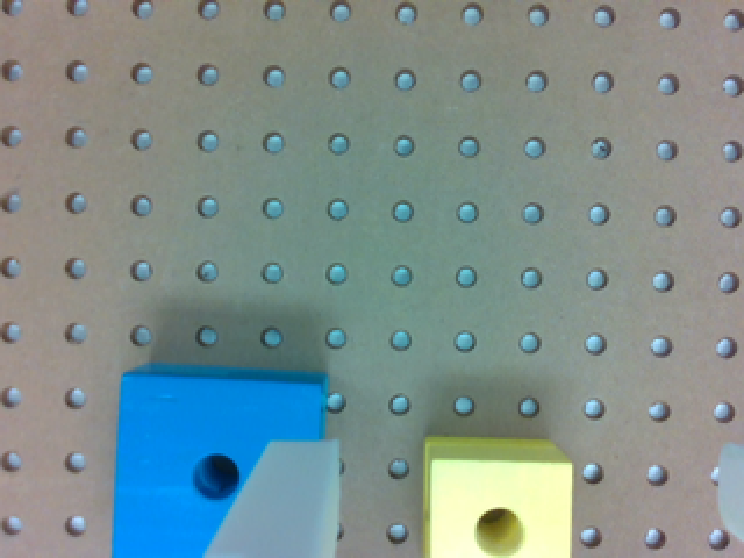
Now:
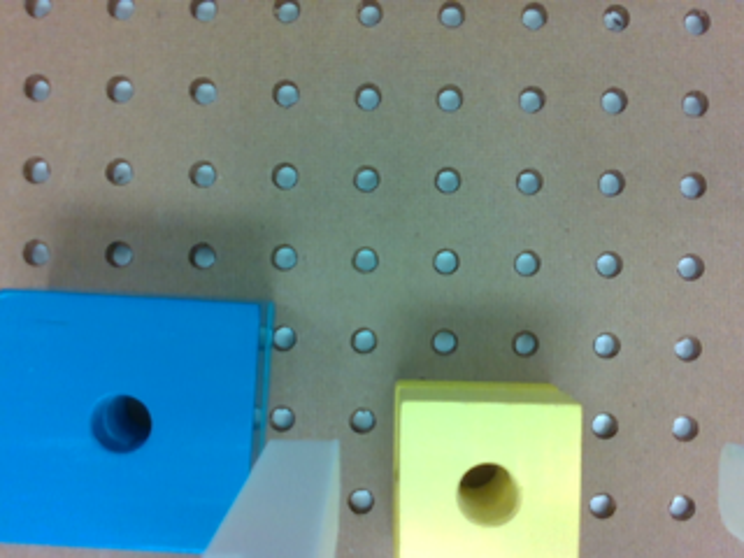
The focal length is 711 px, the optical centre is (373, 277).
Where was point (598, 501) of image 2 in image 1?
[587, 533]
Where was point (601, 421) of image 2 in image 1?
[589, 469]
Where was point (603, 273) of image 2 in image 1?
[591, 350]
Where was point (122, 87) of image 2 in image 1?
[208, 204]
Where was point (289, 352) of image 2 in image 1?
[339, 413]
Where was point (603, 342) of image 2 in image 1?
[591, 406]
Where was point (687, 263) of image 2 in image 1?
[658, 343]
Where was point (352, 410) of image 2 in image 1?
[390, 460]
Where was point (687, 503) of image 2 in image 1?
[659, 535]
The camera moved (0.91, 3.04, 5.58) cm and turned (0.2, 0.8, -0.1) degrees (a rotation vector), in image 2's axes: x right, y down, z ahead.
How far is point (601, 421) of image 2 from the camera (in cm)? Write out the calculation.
Same point in image 1: (589, 469)
Lens distortion: small
Without the rotation = (589, 469) rotated by (-0.2, -0.8, 0.1) degrees = (578, 471)
Shift in y = 471 - 421 = 50 px
Pixels from centre = 471 - 277 = 194 px
Depth = (focal length * move down - pixels from centre * move ahead) / shift = (711 * 3.04 - 194 * 5.58) / 50 = (2161.44 - 1082.52) / 50 = 1078.92 / 50 = 21.6 cm
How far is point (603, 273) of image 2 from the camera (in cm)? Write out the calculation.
Same point in image 1: (591, 350)
Lens distortion: small
Without the rotation = (591, 350) rotated by (-0.2, -0.8, 0.1) degrees = (580, 353)
Shift in y = 353 - 273 = 80 px
Pixels from centre = 353 - 277 = 76 px
Depth = (focal length * move down - pixels from centre * move ahead) / shift = (711 * 3.04 - 76 * 5.58) / 80 = (2161.44 - 424.08) / 80 = 1737.36 / 80 = 21.7 cm
